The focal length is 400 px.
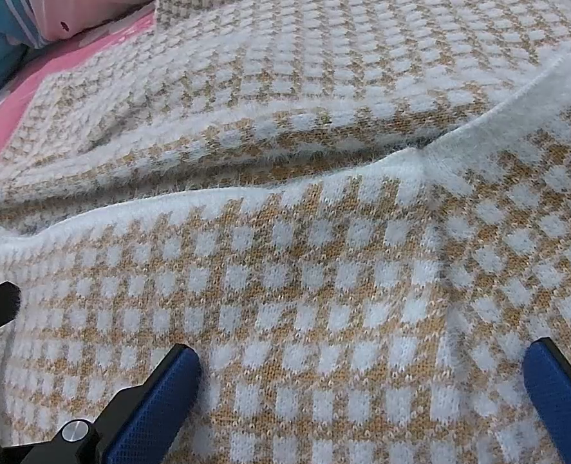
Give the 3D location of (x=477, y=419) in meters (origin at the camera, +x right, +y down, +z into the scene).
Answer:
(0.048, 0.049, 0.086)

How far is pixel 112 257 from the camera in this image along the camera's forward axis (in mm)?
138

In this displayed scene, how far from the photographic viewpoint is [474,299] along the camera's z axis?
0.10 metres

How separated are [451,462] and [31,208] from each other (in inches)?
9.45

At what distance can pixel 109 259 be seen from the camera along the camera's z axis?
0.454 feet

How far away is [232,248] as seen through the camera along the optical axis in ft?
0.40

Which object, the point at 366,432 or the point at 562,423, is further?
the point at 366,432

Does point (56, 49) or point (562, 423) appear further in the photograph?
point (56, 49)

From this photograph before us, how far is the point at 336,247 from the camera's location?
0.382 ft

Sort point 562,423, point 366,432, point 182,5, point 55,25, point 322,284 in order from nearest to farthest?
point 562,423
point 366,432
point 322,284
point 182,5
point 55,25

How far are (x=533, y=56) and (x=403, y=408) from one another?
0.486 ft

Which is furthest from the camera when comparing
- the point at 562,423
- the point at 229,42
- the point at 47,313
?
the point at 229,42

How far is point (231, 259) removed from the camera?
0.12 metres

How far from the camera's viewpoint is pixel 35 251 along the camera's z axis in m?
0.17

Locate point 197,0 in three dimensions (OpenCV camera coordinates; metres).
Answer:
(-0.081, -0.189, 0.286)

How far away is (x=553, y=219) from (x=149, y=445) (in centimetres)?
12.7

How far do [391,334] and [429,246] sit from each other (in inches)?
1.12

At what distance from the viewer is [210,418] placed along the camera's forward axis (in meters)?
0.10

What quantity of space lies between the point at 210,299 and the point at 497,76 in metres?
0.13

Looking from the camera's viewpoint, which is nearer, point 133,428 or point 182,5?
point 133,428

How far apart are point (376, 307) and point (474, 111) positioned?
0.07 meters

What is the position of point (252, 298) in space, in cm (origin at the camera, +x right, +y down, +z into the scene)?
(-1.0, 2.0, 11.7)

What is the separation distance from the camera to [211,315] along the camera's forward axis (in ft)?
0.39
